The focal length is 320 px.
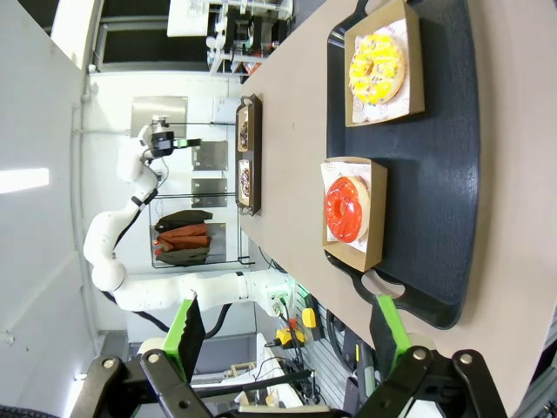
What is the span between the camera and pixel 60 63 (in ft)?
8.69

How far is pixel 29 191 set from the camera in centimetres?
225.7

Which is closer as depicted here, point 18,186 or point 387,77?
point 387,77

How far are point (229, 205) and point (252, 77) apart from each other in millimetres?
3490

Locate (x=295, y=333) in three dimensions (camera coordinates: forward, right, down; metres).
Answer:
(1.058, 0.057, 0.414)

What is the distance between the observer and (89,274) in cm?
377.6

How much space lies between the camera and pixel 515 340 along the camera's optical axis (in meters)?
0.22

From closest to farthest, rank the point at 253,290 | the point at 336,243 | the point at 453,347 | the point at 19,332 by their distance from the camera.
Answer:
the point at 453,347, the point at 336,243, the point at 253,290, the point at 19,332

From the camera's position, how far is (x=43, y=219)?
2.58 metres

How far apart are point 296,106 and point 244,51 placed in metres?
2.78

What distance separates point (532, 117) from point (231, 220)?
4365mm

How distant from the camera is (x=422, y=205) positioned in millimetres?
335

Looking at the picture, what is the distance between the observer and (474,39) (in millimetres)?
236

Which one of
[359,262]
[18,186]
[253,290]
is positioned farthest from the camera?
[18,186]

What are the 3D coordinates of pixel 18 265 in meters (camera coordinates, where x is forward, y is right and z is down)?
(1.981, -2.184, 0.413)

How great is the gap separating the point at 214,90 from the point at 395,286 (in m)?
4.41

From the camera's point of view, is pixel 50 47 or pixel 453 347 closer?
pixel 453 347

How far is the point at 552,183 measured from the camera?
0.610 ft

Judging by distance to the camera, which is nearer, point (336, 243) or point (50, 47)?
point (336, 243)

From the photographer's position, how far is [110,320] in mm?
4017

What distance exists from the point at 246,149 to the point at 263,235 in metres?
0.28

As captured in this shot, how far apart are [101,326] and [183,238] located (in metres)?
1.92

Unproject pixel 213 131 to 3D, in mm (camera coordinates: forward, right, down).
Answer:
(4277, -921, -1192)
